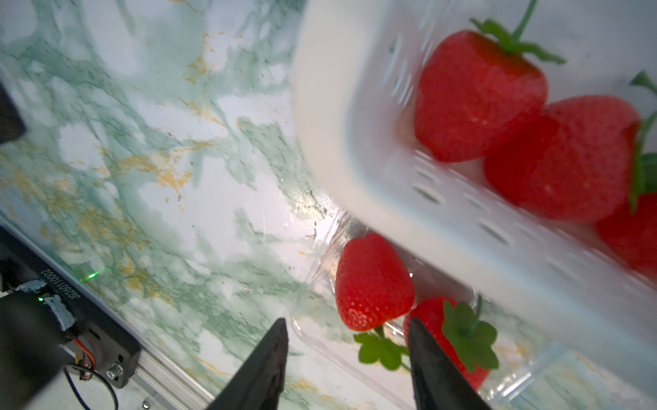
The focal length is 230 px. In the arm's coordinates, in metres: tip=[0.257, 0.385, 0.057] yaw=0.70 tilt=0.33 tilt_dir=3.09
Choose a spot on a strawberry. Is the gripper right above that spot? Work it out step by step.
Strawberry: at (375, 292)
Where the gripper would land: (348, 306)
Error right in the image: about 0.012 m
Error up in the image: about 0.007 m
Image right, in the arm's axes = (cos(yaw), sin(yaw)) = (cos(0.70), sin(0.70)) = (0.765, 0.644)
Image up, in the arm's axes = (-sin(yaw), cos(yaw)) = (-0.644, 0.765)
Move = error right * image right + error up * image up = 0.012 * (0.765, 0.644) + 0.007 * (-0.644, 0.765) = (0.005, 0.013) m
Goal = tip + move = (0.257, 0.385) + (0.005, 0.013) = (0.262, 0.398) m
Length of the move = sqrt(0.005^2 + 0.013^2) = 0.014 m
Lined up (within 0.02 m)? 0.014 < 0.02, so yes
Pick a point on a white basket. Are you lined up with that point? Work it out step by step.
White basket: at (368, 43)
Where the gripper would land: (348, 306)
Error right in the image: about 0.014 m
Error up in the image: about 0.085 m
Image right, in the arm's axes = (cos(yaw), sin(yaw)) = (cos(0.70), sin(0.70)) = (0.765, 0.644)
Image up, in the arm's axes = (-sin(yaw), cos(yaw)) = (-0.644, 0.765)
Move = error right * image right + error up * image up = 0.014 * (0.765, 0.644) + 0.085 * (-0.644, 0.765) = (-0.044, 0.074) m
Goal = tip + move = (0.257, 0.385) + (-0.044, 0.074) = (0.213, 0.459) m
Length of the move = sqrt((-0.044)^2 + 0.074^2) = 0.086 m
Lined up (within 0.02 m)? 0.086 >= 0.02, so no
